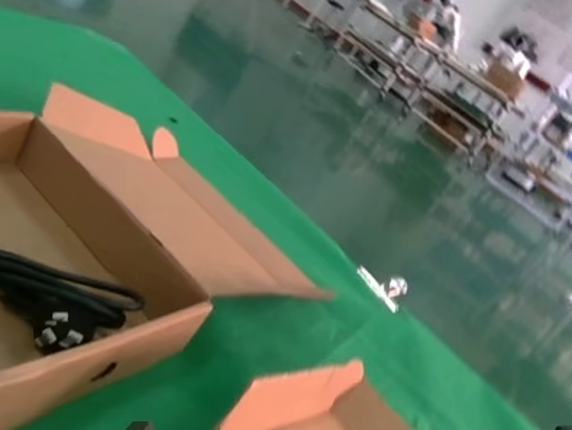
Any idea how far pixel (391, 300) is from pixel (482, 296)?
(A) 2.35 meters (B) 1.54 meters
A
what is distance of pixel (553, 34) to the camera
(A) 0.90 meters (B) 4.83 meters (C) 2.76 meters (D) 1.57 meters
B
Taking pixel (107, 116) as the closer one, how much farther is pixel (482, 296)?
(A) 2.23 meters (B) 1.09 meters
A
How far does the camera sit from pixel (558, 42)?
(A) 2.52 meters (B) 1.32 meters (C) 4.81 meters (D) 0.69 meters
C
